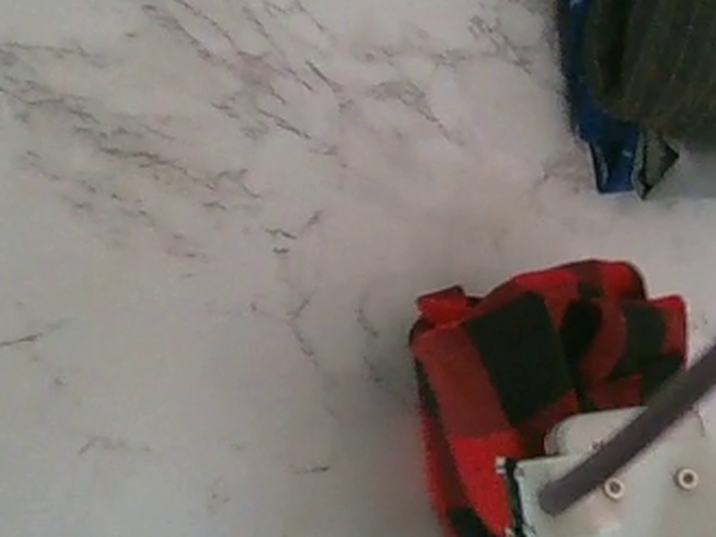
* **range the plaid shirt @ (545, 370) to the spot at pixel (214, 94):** 15.2 cm.
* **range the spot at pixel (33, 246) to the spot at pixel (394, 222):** 16.2 cm.
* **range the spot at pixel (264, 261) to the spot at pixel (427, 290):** 9.3 cm.
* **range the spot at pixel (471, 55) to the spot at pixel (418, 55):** 4.0 cm.
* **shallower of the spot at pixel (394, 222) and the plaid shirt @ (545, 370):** The plaid shirt @ (545, 370).
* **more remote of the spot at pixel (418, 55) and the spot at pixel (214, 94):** The spot at pixel (418, 55).
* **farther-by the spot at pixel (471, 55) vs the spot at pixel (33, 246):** 15.9 cm.
